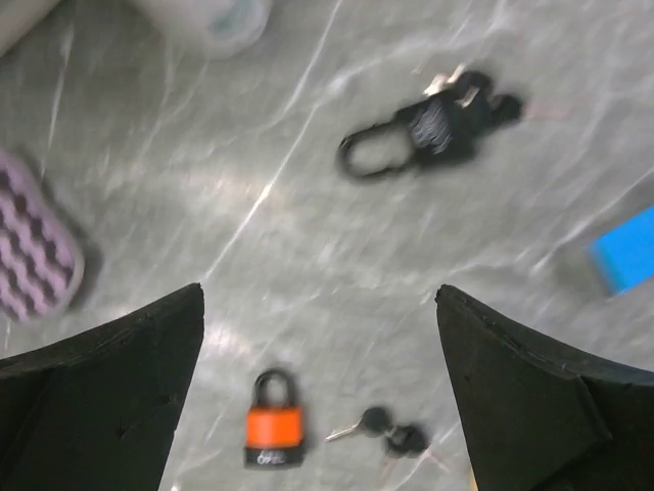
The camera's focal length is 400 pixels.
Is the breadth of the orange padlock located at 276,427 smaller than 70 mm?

yep

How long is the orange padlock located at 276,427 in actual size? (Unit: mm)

73 mm

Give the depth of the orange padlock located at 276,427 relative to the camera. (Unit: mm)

308 mm

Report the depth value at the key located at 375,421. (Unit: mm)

321 mm

